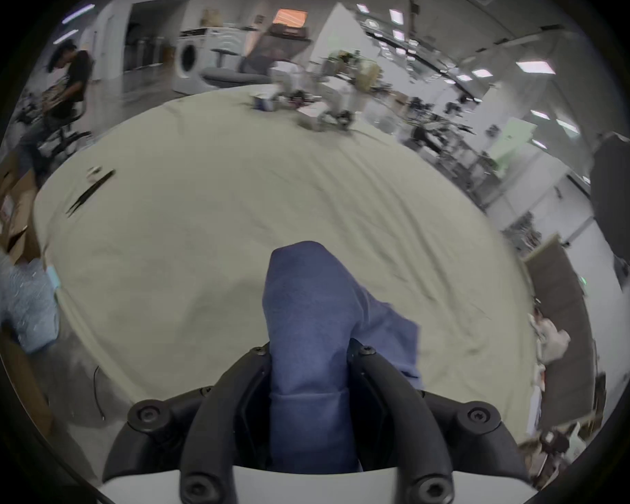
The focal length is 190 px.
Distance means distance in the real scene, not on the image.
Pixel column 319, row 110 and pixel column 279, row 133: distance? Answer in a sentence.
From pixel column 319, row 110 to pixel column 279, row 133 it is 16.8 cm.

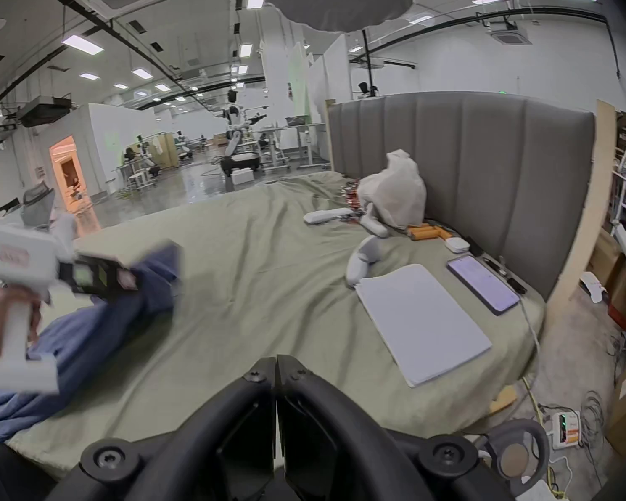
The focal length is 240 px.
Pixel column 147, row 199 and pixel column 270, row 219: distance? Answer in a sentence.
From pixel column 147, row 199 to pixel column 270, row 219 it is 426.4 cm.

